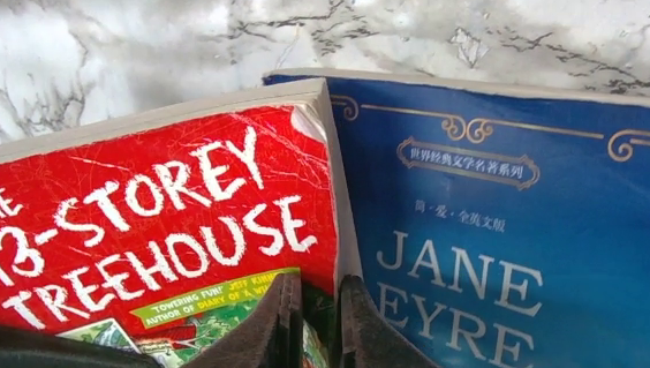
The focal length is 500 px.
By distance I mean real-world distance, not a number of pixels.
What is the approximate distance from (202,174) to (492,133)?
7.5 centimetres

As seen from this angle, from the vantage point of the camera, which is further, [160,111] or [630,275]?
[160,111]

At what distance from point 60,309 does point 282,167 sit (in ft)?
0.307

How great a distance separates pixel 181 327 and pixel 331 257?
0.060 meters

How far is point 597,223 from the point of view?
10.9cm

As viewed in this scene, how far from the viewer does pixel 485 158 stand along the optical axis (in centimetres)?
12.4

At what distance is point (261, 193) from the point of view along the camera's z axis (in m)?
0.134

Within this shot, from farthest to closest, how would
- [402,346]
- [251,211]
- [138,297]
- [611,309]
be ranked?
1. [138,297]
2. [251,211]
3. [611,309]
4. [402,346]

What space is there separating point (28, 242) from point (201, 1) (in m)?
0.116

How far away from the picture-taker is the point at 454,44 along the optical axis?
0.495 ft

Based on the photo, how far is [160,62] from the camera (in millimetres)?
235

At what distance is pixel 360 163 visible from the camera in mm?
150

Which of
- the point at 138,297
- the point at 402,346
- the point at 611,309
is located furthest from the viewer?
the point at 138,297

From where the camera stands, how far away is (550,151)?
113mm

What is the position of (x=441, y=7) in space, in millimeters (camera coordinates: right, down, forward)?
(35, -52, 151)

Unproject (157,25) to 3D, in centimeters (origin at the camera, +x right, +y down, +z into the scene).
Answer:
(-7.4, -7.0, 23.0)

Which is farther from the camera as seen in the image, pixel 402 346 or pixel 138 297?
pixel 138 297

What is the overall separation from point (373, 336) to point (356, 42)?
0.110m

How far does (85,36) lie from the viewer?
0.266 meters

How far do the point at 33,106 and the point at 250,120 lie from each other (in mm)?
257

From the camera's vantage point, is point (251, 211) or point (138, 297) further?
point (138, 297)

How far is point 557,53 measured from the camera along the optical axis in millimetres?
134

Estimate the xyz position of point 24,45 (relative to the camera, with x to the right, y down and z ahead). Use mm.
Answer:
(-178, -82, 307)
